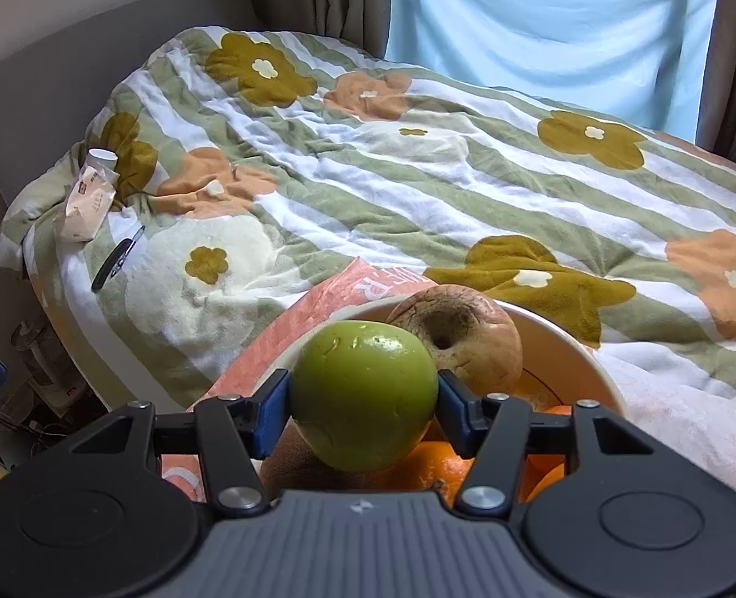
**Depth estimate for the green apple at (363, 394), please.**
11.7 cm

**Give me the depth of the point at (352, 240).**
65.0 cm

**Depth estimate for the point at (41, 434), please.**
97.4 cm

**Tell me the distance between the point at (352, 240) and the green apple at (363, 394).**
54.7 cm

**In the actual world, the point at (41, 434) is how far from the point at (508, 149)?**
155.5 cm

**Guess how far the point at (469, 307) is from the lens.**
19.0 cm

